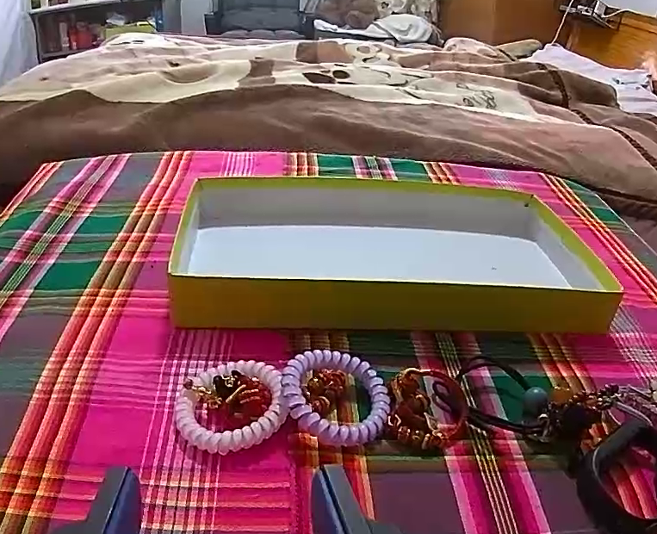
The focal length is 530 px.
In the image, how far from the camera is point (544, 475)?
0.21 m

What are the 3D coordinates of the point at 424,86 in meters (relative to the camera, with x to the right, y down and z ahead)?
(0.246, -0.441, 1.233)

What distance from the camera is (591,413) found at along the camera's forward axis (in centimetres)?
22.9

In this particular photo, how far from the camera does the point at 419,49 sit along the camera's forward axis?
62.19 inches

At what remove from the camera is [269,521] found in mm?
183

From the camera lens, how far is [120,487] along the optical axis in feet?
0.31

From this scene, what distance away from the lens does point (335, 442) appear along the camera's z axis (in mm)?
214

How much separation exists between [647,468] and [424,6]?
300.9cm

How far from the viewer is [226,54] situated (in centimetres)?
140.4

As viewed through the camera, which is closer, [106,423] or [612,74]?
[106,423]

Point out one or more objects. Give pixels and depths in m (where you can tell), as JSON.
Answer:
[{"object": "purple spiral tie", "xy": [340, 433]}, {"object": "shallow yellow box", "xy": [396, 313], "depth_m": 0.289}, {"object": "plaid tablecloth", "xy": [30, 394], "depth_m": 0.224}, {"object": "red-brown bead bracelet", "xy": [418, 412]}, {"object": "brown blanket", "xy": [323, 110], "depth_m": 0.942}, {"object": "white spiral hair tie", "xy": [189, 420]}]

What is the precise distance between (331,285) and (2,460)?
18.2cm

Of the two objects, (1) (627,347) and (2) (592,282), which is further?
(2) (592,282)

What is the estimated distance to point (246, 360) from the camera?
0.26 metres

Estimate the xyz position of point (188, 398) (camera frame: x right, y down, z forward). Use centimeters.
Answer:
(-6.3, 5.9, 22.8)

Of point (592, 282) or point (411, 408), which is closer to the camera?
point (411, 408)

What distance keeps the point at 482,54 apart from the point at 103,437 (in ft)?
5.55

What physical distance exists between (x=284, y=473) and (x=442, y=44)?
2.88 m
